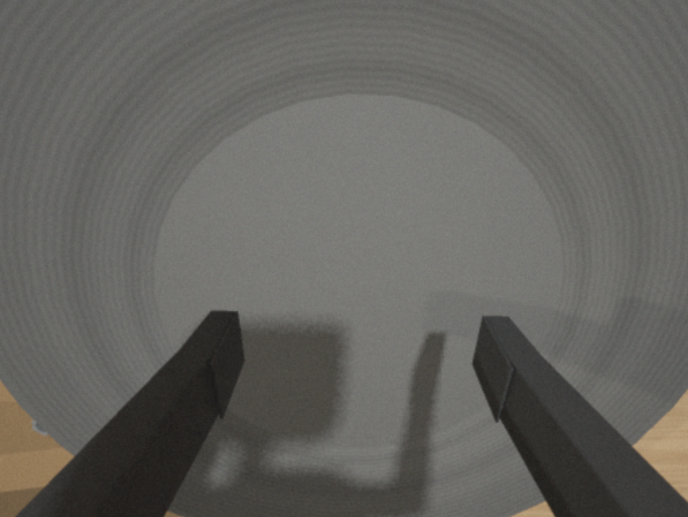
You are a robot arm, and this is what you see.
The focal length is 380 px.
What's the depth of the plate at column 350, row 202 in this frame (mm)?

~127 millimetres.

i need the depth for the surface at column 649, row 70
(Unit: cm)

~10.0 centimetres.

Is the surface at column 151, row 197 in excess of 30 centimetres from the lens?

Nope.

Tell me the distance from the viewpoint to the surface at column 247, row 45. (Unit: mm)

~103 millimetres.

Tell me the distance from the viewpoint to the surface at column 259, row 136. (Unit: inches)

~4.7 inches.

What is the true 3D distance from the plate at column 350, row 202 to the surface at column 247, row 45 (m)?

~0.053 metres.

